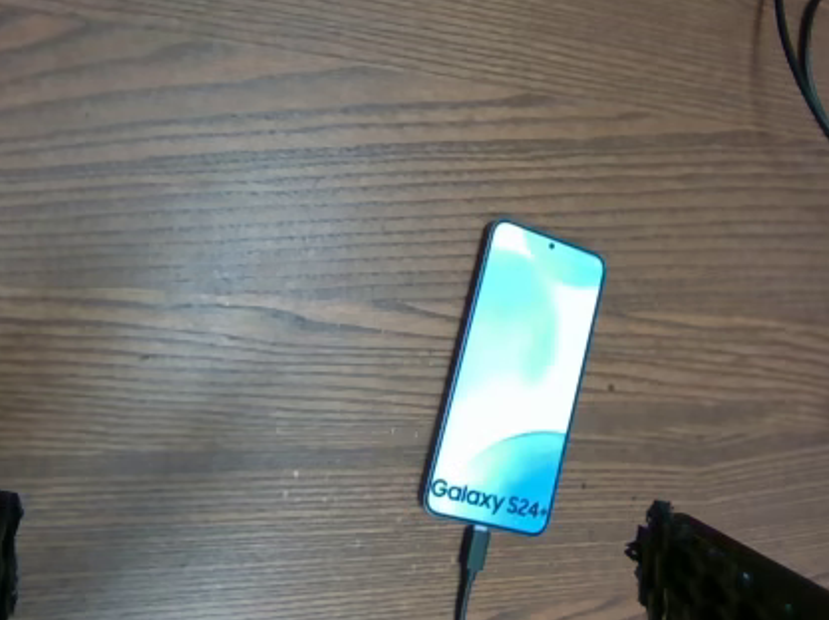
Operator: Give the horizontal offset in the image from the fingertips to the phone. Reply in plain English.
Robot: 0.091 m right.
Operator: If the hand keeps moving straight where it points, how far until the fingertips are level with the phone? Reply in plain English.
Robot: Close to 0.218 m.
